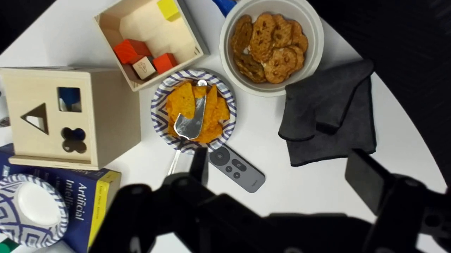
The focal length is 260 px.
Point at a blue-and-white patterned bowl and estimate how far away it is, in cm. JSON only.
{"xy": [159, 109], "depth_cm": 45.7}
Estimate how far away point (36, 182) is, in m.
0.46
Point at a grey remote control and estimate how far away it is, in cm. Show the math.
Position in the image: (237, 169)
Opposite edges: (229, 178), (243, 159)
Size in pixels = √((243 - 229)² + (178 - 159)²) = 24 px
Physical size ≈ 4.7 cm
Distance from the camera = focal length × physical size / size in pixels = 260 × 4.7 / 24 = 50.9 cm
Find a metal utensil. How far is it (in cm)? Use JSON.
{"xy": [193, 126], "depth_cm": 46.0}
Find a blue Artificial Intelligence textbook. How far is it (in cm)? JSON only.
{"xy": [76, 230], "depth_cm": 52.0}
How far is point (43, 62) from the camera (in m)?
0.49
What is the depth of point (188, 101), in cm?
44.6
